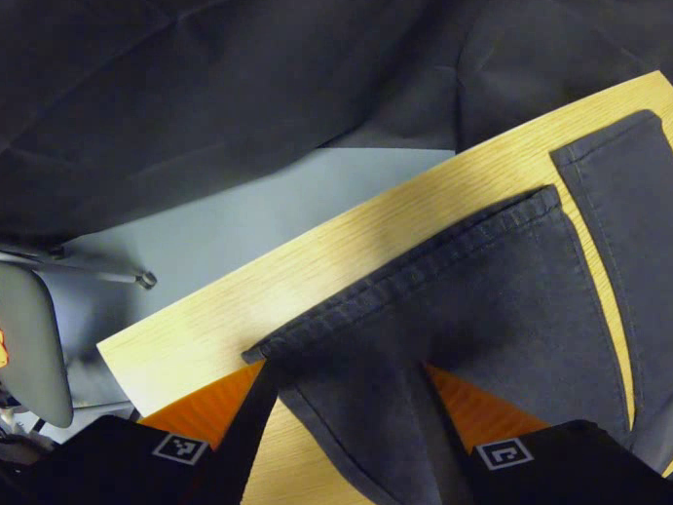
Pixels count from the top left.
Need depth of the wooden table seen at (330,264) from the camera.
about 163 millimeters

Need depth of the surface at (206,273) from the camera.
about 1004 millimeters

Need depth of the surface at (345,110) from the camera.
about 696 millimeters

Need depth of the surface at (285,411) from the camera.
about 163 millimeters

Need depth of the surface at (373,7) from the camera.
about 366 millimeters

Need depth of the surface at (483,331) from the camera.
about 159 millimeters

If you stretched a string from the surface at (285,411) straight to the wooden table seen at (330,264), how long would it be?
about 105 millimeters

